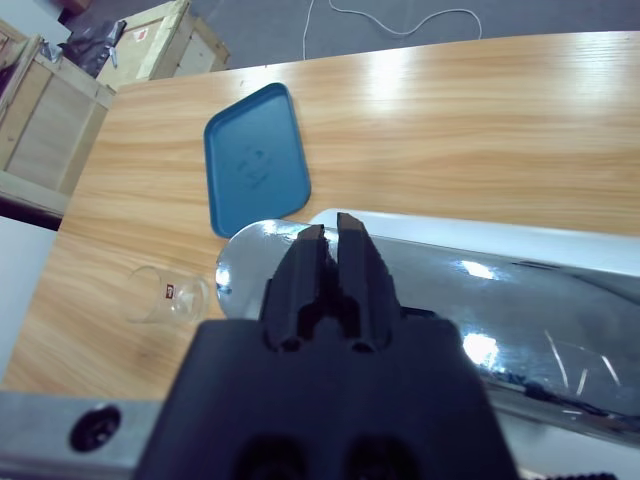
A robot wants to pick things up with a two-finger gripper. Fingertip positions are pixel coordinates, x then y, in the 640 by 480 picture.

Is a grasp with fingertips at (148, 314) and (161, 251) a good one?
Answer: No

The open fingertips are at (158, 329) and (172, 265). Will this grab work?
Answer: Yes

